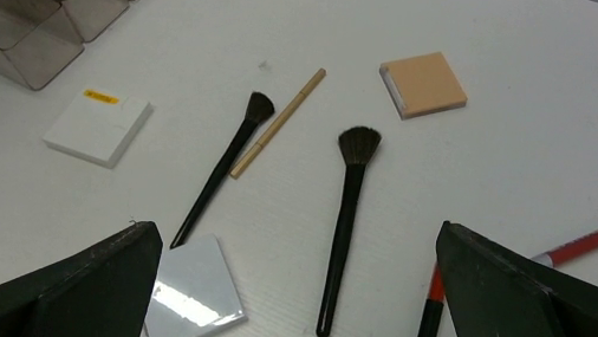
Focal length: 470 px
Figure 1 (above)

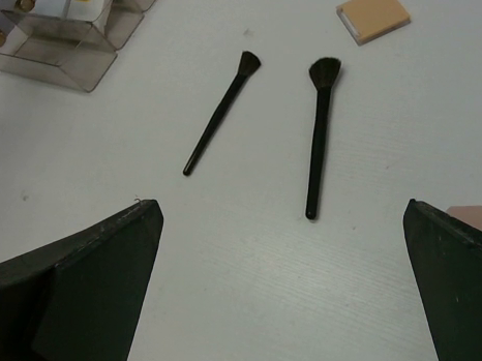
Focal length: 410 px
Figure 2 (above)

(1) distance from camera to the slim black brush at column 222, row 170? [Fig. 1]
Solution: Looks like 415 millimeters.
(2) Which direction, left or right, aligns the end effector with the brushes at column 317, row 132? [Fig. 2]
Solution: That's right.
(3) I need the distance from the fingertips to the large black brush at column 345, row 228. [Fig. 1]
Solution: About 233 millimeters.
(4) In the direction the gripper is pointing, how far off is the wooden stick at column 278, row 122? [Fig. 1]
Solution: Close to 242 millimeters.
